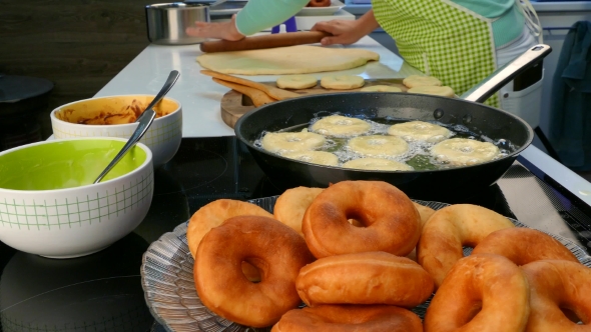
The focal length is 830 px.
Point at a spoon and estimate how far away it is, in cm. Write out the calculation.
Pixel: (141, 124)
Endpoints: (98, 182), (177, 71)
Span in pixels = √((177 - 98)² + (182 - 71)²) = 136 px
True span ≈ 12.9 cm
Distance = focal length · true span / span in pixels = 830 · 12.9 / 136 = 78.7 cm
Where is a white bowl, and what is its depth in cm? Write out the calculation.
Pixel: (152, 138)
Endpoints: (51, 114), (181, 130)
Span in pixels = √((181 - 51)² + (130 - 114)²) = 131 px
True span ≈ 13.2 cm
Distance = focal length · true span / span in pixels = 830 · 13.2 / 131 = 83.6 cm
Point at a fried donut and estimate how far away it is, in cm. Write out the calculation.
Pixel: (364, 280)
Endpoints: (296, 280), (432, 281)
Span in pixels = √((432 - 296)² + (281 - 280)²) = 136 px
True span ≈ 9.1 cm
Distance = focal length · true span / span in pixels = 830 · 9.1 / 136 = 55.5 cm
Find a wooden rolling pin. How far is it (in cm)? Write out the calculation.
Pixel: (264, 41)
Endpoints: (200, 48), (329, 35)
Span in pixels = √((329 - 200)² + (48 - 35)²) = 130 px
True span ≈ 24.0 cm
Distance = focal length · true span / span in pixels = 830 · 24.0 / 130 = 153.2 cm
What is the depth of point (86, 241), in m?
0.672
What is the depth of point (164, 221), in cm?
75.9
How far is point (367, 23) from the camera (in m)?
1.640
